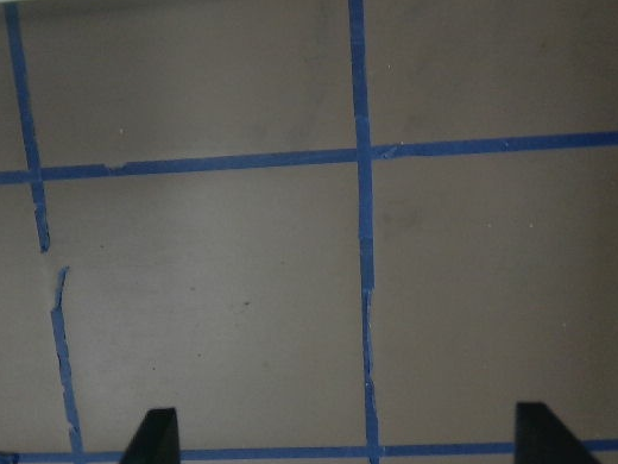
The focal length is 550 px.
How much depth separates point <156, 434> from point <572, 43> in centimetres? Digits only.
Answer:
24.0
